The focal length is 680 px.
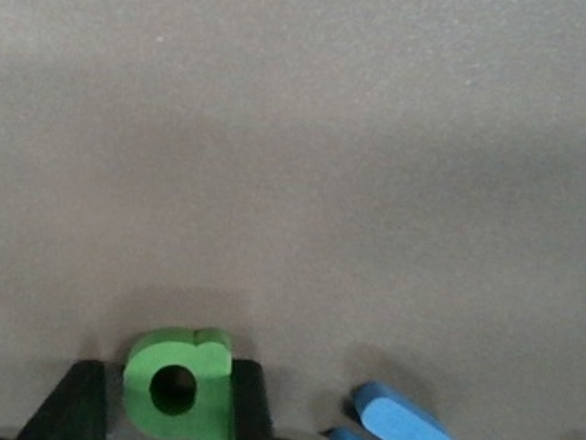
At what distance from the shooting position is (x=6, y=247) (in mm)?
142

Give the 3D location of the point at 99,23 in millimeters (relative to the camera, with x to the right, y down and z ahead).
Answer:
(-40, -41, 134)

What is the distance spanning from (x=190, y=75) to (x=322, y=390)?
79 millimetres

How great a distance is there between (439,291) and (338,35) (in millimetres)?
62

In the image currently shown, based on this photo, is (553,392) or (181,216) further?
(553,392)

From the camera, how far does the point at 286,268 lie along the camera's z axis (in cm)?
15.4

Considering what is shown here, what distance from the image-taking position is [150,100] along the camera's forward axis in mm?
140

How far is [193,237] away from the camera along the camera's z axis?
14.8 centimetres

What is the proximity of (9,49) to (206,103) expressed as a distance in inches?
1.68

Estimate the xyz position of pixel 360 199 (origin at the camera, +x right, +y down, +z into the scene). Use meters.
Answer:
(0.015, -0.005, 0.153)

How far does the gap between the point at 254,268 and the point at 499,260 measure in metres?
0.056

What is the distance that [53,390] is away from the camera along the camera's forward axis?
0.495 ft

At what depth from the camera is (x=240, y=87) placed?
0.142m

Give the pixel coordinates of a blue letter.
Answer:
(395,428)

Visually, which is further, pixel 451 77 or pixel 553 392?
pixel 553 392

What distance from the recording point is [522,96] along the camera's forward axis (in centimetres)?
15.3

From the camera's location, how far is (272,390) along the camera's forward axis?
16.0cm
